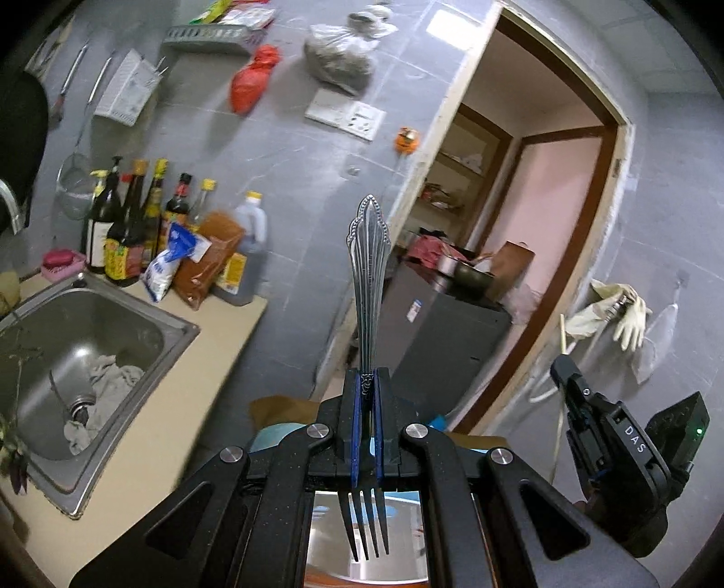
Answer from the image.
farther from viewpoint point (573, 379) vs point (580, 169): Point (580, 169).
point (257, 126) z-depth: 53.1 centimeters.
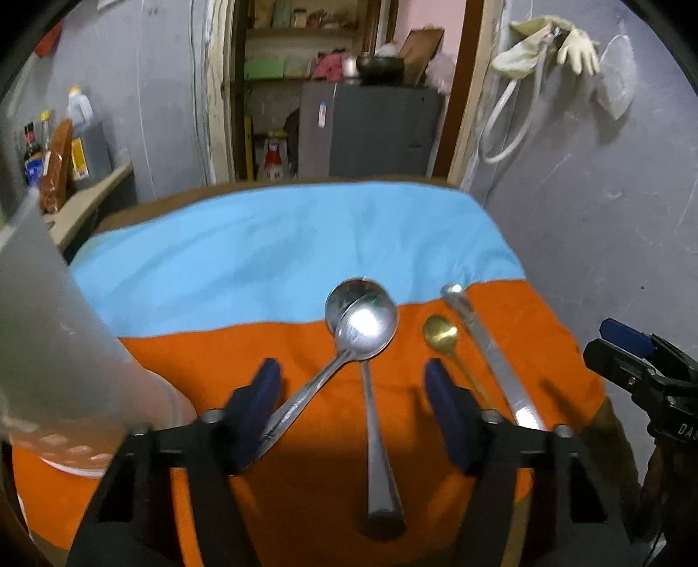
farther from viewpoint point (367, 318) vs point (228, 368): Point (367, 318).
point (525, 380) z-depth: 15.6 centimeters.
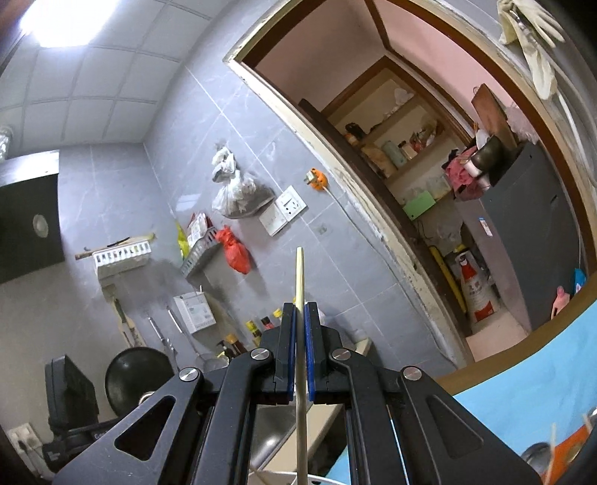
farther from viewpoint point (198, 318) vs point (455, 235): Point (455, 235).
point (120, 264) z-depth: 67.2 centimeters.
